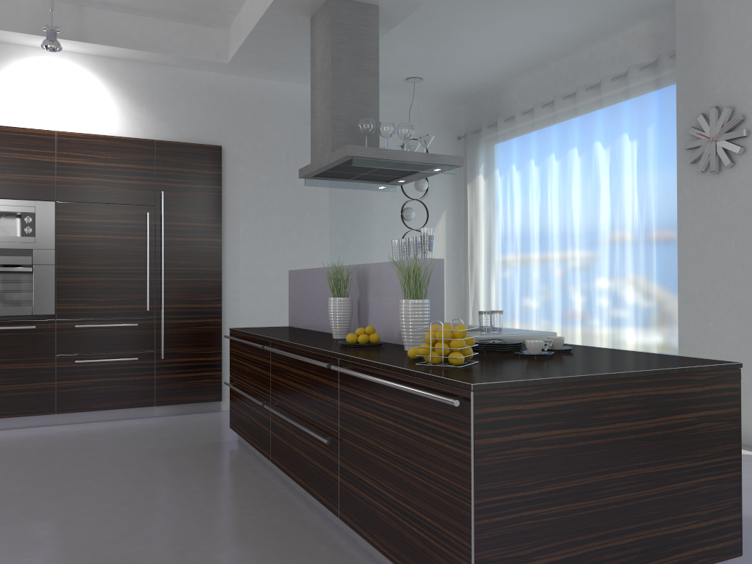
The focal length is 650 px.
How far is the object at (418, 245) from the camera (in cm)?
338.9
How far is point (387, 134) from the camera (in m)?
4.508
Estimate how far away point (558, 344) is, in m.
3.046
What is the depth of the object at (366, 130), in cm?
450.1
